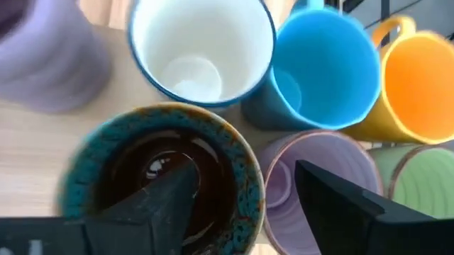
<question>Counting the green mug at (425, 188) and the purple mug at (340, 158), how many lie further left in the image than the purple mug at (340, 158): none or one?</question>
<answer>none</answer>
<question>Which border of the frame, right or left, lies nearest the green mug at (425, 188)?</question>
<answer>right</answer>
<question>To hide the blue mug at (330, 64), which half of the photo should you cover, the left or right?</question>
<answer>right</answer>
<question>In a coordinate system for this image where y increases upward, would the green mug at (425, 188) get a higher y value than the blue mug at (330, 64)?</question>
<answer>no</answer>
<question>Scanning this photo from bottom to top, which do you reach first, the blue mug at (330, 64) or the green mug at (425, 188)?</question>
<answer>the green mug</answer>
